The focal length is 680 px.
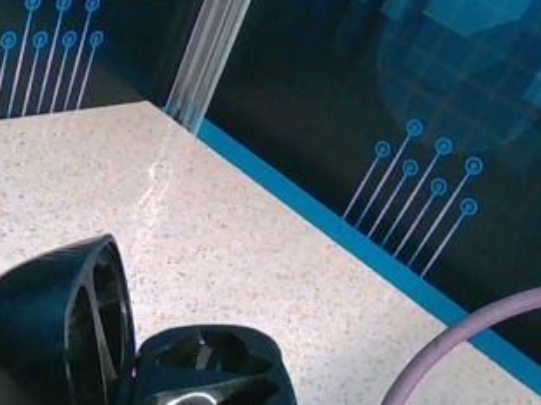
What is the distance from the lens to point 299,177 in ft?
2.718

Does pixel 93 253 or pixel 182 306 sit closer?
pixel 93 253

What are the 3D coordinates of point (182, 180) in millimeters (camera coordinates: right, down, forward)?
(-94, -23, 712)

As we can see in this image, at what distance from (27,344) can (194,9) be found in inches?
30.97

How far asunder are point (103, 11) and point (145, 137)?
0.470 ft

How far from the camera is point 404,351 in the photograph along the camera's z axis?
61.7 centimetres

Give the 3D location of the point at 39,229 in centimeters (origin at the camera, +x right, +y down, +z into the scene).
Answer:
(-19.2, 2.2, 54.9)

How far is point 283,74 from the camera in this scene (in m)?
0.813

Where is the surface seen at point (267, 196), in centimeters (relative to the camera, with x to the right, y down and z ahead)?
(-0.4, -0.7, 75.9)

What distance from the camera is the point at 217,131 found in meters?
0.877

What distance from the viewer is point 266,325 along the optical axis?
56.6 centimetres

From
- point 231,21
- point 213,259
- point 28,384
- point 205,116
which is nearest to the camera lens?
point 28,384

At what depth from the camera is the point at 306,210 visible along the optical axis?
2.602 ft

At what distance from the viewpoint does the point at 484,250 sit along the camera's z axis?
719 mm

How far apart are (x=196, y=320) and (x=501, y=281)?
13.52 inches

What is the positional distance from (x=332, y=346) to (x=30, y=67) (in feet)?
1.305

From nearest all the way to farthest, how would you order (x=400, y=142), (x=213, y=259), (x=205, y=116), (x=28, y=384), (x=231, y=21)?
(x=28, y=384), (x=213, y=259), (x=400, y=142), (x=231, y=21), (x=205, y=116)

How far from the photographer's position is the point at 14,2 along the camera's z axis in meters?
0.606

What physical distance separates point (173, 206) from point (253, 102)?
0.770 ft

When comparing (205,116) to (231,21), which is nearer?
(231,21)

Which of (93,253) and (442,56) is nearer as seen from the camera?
(93,253)

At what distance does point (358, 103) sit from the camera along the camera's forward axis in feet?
2.517

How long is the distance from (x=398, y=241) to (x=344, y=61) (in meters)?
0.208
